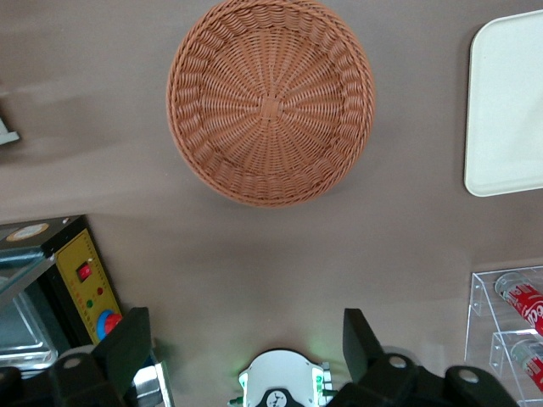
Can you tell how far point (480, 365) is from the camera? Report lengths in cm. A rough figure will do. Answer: 71 cm
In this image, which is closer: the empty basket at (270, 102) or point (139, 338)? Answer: Point (139, 338)
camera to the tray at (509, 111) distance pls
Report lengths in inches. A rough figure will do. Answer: 20 in
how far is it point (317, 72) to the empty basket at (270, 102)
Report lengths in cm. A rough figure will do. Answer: 8 cm
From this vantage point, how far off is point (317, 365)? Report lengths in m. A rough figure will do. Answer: 0.72 m
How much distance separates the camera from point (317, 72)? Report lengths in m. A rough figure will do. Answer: 0.48 m
